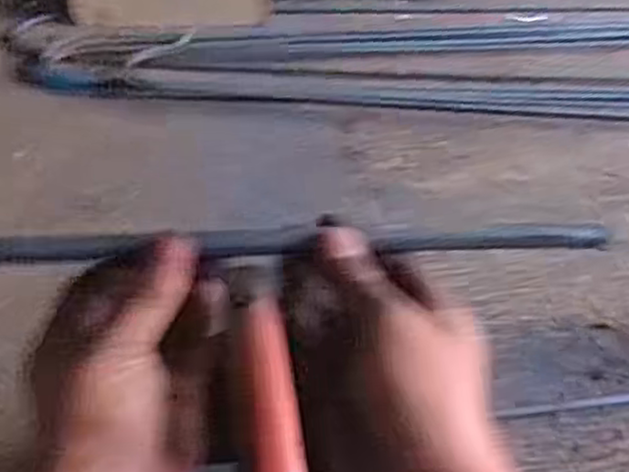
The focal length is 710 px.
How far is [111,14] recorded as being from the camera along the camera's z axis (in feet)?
6.44

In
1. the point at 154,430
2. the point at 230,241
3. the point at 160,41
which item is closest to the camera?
the point at 154,430

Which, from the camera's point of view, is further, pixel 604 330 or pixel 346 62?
pixel 346 62

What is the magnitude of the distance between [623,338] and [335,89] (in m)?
1.15

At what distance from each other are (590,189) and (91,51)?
1.28m

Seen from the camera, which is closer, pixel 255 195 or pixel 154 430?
pixel 154 430

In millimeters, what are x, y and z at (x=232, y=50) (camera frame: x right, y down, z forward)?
(-225, -508, 1940)

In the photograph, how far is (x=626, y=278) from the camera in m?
1.17

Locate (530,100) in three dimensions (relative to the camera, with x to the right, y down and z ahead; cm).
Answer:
(60.6, -38.1, 199.0)

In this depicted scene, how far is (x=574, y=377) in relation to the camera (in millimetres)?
1042

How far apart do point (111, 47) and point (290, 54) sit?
481 mm

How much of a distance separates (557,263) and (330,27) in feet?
4.09

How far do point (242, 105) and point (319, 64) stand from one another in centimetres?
24.6

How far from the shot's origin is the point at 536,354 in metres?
1.05

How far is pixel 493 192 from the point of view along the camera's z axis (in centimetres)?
132.9

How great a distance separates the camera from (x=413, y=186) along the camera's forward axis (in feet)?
4.56

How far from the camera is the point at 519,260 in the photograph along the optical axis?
1.19 meters

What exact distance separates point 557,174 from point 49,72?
1284 mm

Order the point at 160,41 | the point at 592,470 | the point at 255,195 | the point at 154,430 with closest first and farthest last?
the point at 154,430, the point at 592,470, the point at 160,41, the point at 255,195

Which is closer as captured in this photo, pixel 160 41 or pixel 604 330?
pixel 604 330

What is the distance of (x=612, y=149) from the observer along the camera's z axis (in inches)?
54.01

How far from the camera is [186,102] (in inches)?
77.85

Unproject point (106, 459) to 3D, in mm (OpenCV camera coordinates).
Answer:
(-77, 83, 261)
